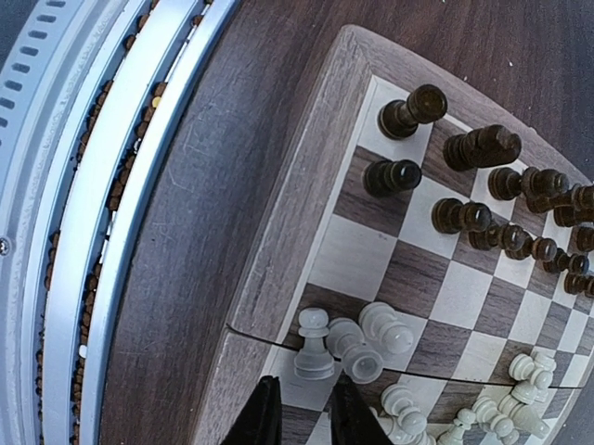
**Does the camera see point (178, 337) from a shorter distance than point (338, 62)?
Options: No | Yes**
No

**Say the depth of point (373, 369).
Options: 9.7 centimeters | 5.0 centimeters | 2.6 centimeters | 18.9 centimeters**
9.7 centimeters

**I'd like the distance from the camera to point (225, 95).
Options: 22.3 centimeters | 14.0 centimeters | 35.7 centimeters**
14.0 centimeters

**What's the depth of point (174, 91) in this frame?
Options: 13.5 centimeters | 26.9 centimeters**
13.5 centimeters

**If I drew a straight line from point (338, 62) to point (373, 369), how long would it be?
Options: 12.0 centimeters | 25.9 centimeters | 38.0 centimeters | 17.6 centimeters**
12.0 centimeters

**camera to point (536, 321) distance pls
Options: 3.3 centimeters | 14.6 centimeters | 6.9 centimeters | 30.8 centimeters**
14.6 centimeters

